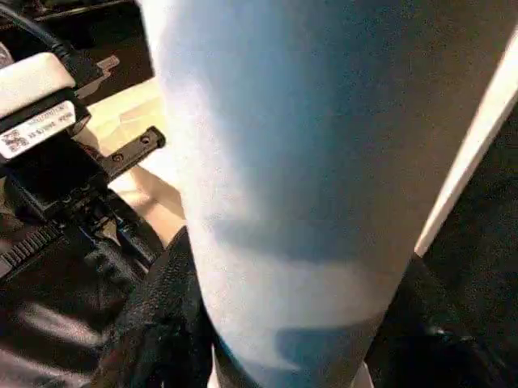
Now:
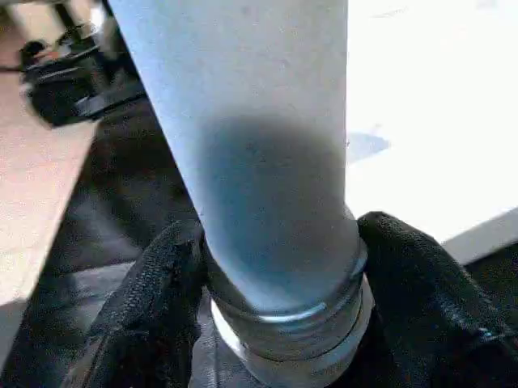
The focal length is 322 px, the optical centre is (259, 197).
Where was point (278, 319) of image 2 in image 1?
out of view
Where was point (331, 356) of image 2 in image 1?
out of view
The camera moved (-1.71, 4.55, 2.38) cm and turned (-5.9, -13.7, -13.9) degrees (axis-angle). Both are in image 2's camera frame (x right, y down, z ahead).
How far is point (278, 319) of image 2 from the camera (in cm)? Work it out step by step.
In image 1: out of view, so can't triangulate
Depth by eye: about 8.4 cm
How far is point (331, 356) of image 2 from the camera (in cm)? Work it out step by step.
In image 1: out of view, so can't triangulate
Depth by eye: about 9.9 cm
